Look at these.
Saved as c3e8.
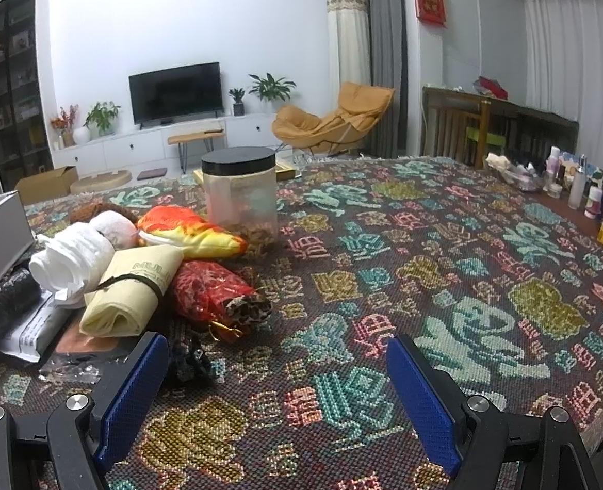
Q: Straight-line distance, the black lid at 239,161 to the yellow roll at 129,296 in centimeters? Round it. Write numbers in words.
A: eighteen centimetres
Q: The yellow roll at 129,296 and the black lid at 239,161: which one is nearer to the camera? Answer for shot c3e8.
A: the yellow roll
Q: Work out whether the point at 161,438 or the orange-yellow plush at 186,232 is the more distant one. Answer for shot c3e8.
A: the orange-yellow plush at 186,232
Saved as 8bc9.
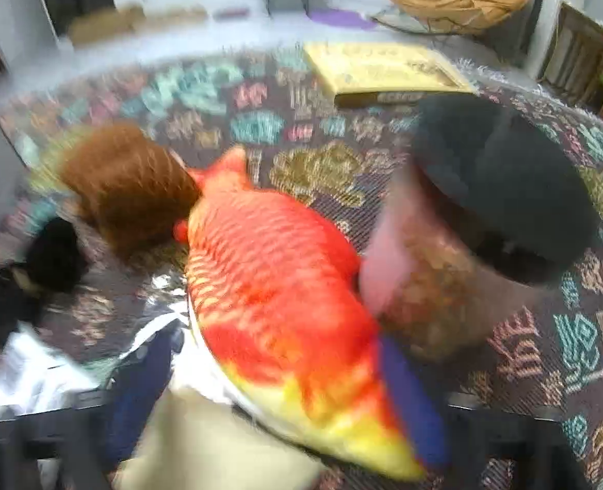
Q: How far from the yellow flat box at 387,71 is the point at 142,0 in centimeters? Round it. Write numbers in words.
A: two hundred ninety-two centimetres
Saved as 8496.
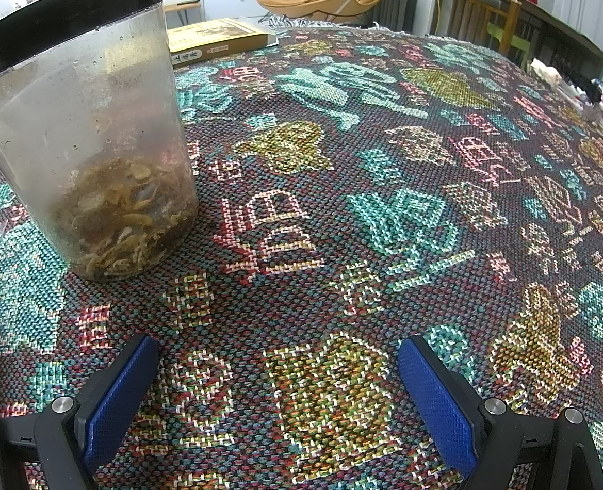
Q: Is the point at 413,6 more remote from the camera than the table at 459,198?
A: yes
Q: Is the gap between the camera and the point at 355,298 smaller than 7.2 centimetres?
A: no
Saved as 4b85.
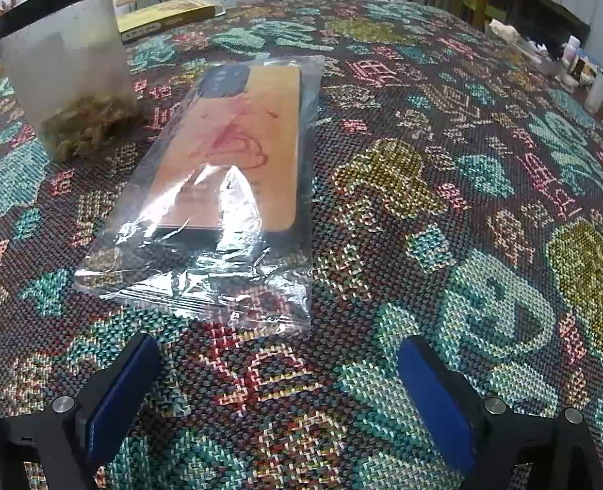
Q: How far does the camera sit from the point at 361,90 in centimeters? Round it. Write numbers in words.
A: twenty-three centimetres
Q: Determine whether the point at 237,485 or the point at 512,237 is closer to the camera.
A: the point at 237,485
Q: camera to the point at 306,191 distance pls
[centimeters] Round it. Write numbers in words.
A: sixteen centimetres
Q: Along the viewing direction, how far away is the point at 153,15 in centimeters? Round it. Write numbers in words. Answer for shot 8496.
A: eight centimetres
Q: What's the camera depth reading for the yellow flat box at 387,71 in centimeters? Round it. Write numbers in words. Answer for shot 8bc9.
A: thirty-two centimetres
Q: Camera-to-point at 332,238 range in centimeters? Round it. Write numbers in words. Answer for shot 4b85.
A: fifteen centimetres
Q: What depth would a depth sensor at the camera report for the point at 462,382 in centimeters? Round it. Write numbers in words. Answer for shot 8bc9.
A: sixteen centimetres
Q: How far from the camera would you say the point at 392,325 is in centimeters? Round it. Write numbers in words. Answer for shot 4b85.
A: twelve centimetres
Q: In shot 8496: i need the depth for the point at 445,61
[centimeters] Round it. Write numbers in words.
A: thirty-six centimetres
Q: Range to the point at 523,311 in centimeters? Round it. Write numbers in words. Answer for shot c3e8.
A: twenty-eight centimetres
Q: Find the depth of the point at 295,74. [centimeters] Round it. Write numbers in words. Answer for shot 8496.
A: twenty-seven centimetres
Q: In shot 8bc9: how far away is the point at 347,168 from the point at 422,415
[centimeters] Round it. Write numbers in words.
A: twenty-one centimetres
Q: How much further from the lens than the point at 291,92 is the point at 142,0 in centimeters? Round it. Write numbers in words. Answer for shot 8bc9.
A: one hundred fifty-nine centimetres
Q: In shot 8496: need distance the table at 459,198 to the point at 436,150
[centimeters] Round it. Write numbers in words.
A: five centimetres
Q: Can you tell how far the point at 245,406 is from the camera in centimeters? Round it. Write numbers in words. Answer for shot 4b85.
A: ten centimetres
